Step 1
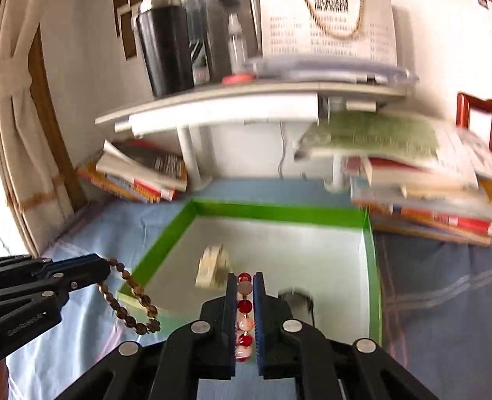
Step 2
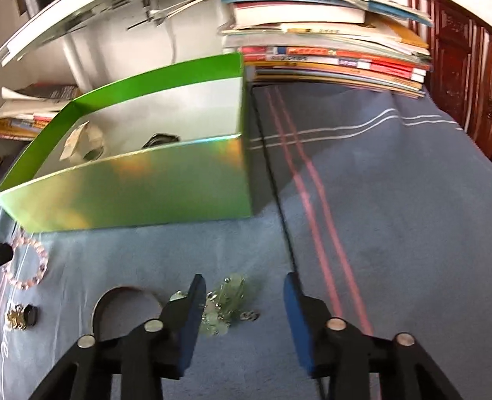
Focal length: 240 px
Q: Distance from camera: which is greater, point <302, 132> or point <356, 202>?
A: The more distant is point <302, 132>.
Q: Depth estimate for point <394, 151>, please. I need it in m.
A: Somewhere near 0.206 meters.
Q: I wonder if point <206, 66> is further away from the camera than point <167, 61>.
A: nope
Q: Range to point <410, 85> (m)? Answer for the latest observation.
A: That's 0.280 meters.
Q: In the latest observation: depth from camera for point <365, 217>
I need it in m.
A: About 0.166 meters.
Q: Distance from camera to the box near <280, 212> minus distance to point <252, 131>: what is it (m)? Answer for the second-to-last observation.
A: -0.221 meters.
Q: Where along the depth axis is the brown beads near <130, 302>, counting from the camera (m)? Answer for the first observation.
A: That's 0.220 meters.
